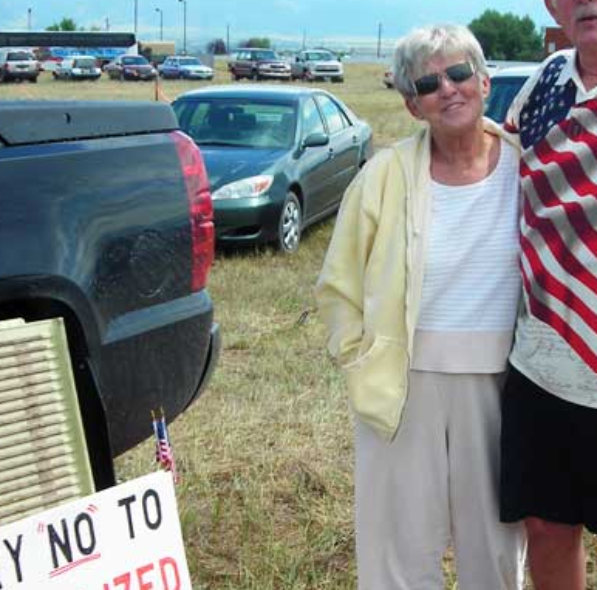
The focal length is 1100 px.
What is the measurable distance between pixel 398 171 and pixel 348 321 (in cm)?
38

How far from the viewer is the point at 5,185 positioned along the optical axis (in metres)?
2.56

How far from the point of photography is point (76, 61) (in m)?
54.7

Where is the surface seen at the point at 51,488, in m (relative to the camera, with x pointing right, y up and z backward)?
(-0.55, -0.44, -2.49)

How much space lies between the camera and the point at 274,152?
30.5 ft

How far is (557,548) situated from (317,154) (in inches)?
292

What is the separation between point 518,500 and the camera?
8.42 feet

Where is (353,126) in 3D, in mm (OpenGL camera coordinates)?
(552, 1687, -11118)

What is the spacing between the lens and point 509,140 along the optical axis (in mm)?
2601

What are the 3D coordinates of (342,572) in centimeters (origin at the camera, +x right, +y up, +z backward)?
(14, -90, -354)

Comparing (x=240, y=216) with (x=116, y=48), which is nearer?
(x=240, y=216)

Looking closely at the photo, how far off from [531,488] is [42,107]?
5.01 ft

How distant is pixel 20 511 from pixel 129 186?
0.88m

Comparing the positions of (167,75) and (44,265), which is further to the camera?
(167,75)

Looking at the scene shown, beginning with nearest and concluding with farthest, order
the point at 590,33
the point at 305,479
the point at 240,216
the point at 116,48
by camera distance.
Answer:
the point at 590,33 < the point at 305,479 < the point at 240,216 < the point at 116,48

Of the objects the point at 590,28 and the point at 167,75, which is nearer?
the point at 590,28

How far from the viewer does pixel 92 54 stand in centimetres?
6958

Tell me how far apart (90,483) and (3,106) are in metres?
0.95

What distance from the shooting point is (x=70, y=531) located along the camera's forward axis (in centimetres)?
249

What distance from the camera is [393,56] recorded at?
257cm

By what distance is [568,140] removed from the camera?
238 centimetres

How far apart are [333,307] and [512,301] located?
44 centimetres

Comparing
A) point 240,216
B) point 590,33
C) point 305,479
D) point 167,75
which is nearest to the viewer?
point 590,33
